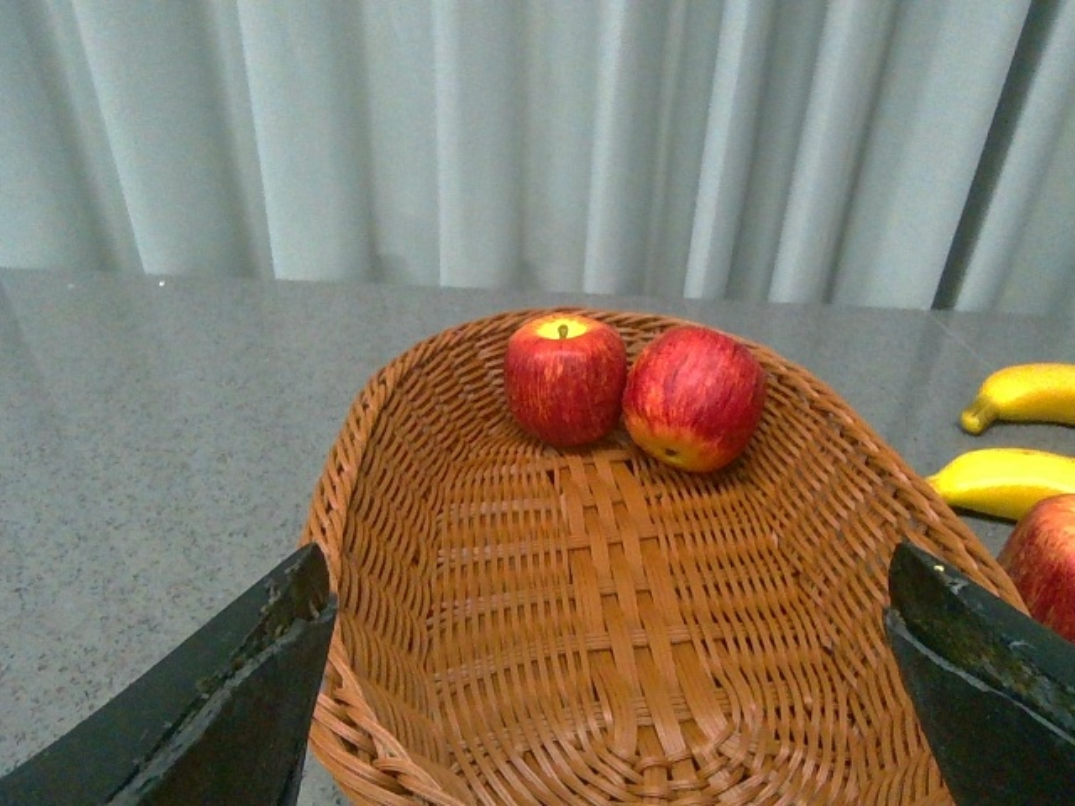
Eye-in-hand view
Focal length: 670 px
Input: Grasp planning: width of the red apple at (565, 360) in metres? Answer in JSON.
Output: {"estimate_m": 0.063}
Input: What's farther from the viewpoint: the red apple at (565, 360) or the apple basket? Answer in JSON.
Output: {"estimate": "red apple"}
